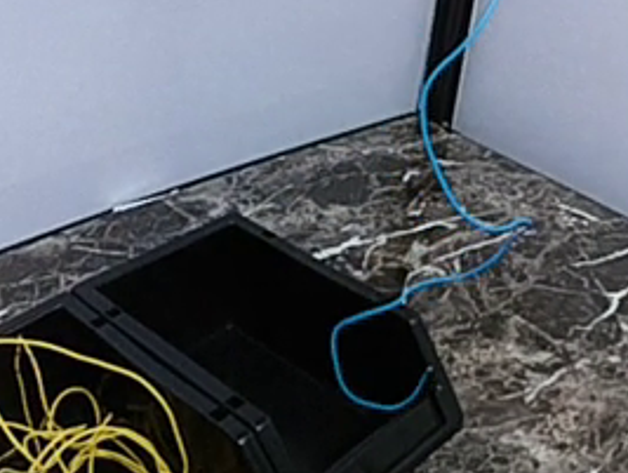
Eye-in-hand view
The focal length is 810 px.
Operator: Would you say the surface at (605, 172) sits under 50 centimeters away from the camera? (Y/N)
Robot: N.
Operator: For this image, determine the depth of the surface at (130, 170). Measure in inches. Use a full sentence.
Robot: The z-distance from the camera to the surface at (130, 170) is 26.5 inches.
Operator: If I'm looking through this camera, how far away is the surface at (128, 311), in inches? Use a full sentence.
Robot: The range from the camera to the surface at (128, 311) is 17.3 inches.
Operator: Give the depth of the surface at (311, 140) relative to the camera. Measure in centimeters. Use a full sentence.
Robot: Measured from the camera, the surface at (311, 140) is 81.2 centimeters away.
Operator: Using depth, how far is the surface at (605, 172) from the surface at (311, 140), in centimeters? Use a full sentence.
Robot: The distance of the surface at (605, 172) from the surface at (311, 140) is about 30.0 centimeters.
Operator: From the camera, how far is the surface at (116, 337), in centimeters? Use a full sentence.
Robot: The range from the camera to the surface at (116, 337) is 38.1 centimeters.
